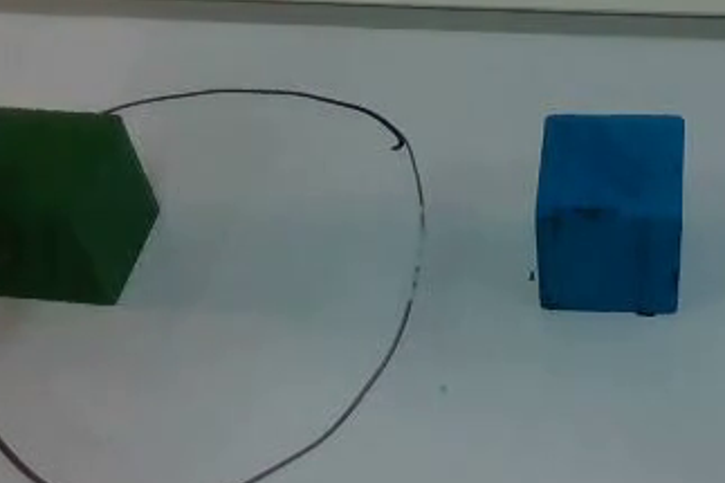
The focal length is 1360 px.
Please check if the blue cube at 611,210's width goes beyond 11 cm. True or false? false
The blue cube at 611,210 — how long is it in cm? 6.7 cm
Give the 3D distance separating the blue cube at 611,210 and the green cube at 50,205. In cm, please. 18.7 cm
